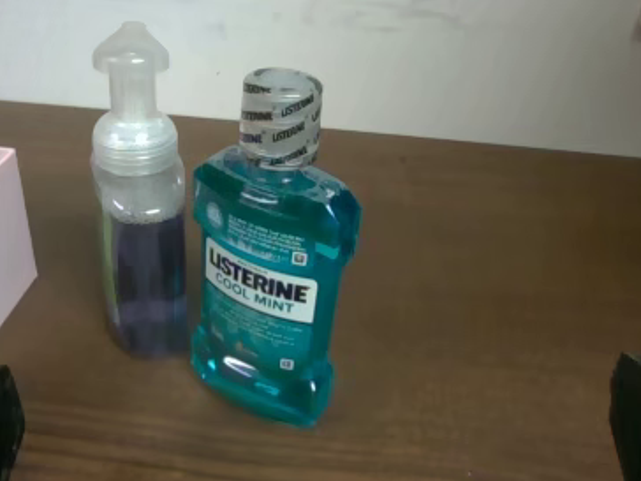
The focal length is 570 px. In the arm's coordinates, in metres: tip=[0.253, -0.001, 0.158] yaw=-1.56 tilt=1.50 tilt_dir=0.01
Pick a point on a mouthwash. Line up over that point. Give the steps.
Mouthwash: pixel (266, 286)
Where the gripper would land: below the image
Offset right in the image ≈ -0.006 m
Offset up in the image ≈ 0.130 m
Image right, in the arm's axes = (cos(yaw), sin(yaw)) = (cos(-1.56), sin(-1.56)) = (0.011, -1.000)
Image up, in the arm's axes = (-sin(yaw), cos(yaw)) = (1.000, 0.011)
Move = offset right × image right + offset up × image up = -0.006 × (0.011, -1.000) + 0.130 × (1.000, 0.011) = (0.130, 0.007) m
New position = tip + move = (0.253, -0.001) + (0.130, 0.007) = (0.383, 0.006) m
Distance to move = √(0.130² + 0.007²) = 0.130 m
Lined up before moving (within 0.02 m)? 0.130 ≥ 0.02, so no
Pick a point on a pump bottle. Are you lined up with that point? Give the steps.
Pump bottle: pixel (138, 215)
Where the gripper would land: below the image
Offset right in the image ≈ -0.070 m
Offset up in the image ≈ 0.169 m
Image right, in the arm's axes = (cos(yaw), sin(yaw)) = (cos(-1.56), sin(-1.56)) = (0.011, -1.000)
Image up, in the arm's axes = (-sin(yaw), cos(yaw)) = (1.000, 0.011)
Move = offset right × image right + offset up × image up = -0.070 × (0.011, -1.000) + 0.169 × (1.000, 0.011) = (0.168, 0.072) m
New position = tip + move = (0.253, -0.001) + (0.168, 0.072) = (0.421, 0.071) m
Distance to move = √(0.168² + 0.072²) = 0.183 m
Lined up (within 0.02 m)? 0.183 ≥ 0.02, so no
